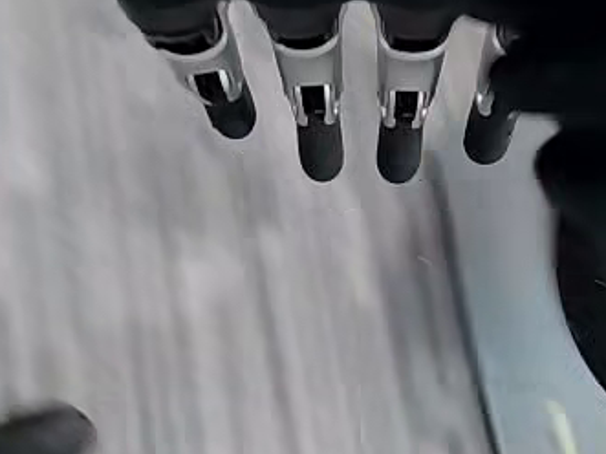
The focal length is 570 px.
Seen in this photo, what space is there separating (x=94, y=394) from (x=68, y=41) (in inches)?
14.81

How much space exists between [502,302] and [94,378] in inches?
19.77

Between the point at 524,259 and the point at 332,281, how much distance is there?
0.825 feet

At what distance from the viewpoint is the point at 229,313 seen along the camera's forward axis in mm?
668

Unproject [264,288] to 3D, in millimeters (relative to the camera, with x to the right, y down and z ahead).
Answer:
(-45, 75, 696)

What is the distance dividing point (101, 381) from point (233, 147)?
310 millimetres

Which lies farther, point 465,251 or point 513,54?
point 465,251

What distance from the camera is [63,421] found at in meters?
0.528

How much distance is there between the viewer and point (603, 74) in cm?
6.3

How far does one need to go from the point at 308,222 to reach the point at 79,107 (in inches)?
11.22

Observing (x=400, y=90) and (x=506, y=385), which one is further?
(x=506, y=385)

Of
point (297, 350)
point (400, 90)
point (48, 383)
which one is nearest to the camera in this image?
point (400, 90)

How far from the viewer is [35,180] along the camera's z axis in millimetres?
614

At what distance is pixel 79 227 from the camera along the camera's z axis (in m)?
0.619

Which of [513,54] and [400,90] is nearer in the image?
[513,54]

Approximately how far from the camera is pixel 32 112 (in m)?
0.633

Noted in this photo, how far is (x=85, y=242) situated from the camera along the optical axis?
2.028ft

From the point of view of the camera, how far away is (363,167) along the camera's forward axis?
0.817 m

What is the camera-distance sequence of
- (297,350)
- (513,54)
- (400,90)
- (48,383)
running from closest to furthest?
(513,54), (400,90), (48,383), (297,350)

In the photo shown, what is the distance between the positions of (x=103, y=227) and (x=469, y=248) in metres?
0.477

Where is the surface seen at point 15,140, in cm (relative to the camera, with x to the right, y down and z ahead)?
(-28.0, -8.3, 61.7)

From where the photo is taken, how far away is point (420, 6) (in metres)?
0.077

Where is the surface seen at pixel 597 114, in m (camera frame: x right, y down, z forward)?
(0.036, -0.014, 0.067)
